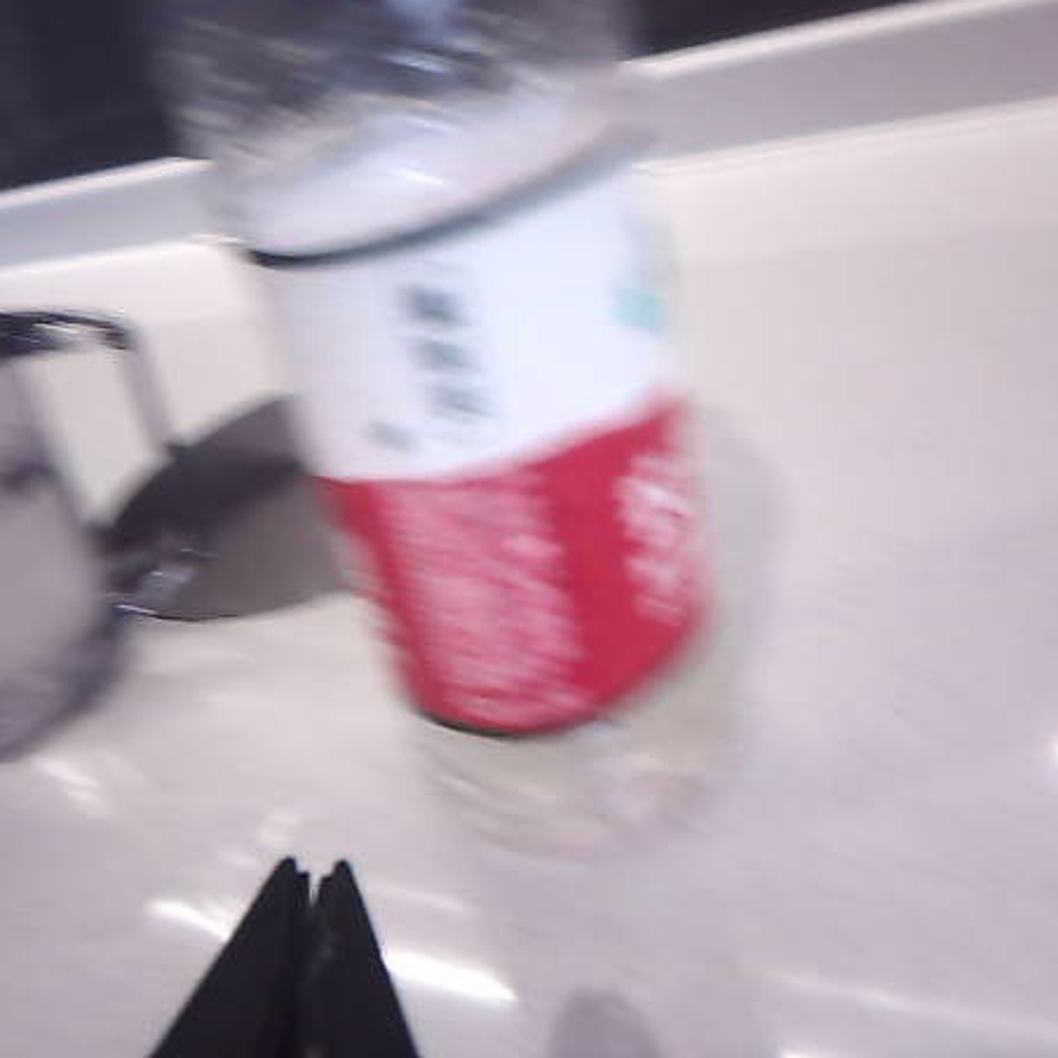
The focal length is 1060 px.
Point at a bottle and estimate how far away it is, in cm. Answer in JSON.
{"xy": [409, 118], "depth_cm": 13.8}
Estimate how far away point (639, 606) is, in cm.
17.8
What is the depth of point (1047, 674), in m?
0.214
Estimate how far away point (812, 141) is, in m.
0.540
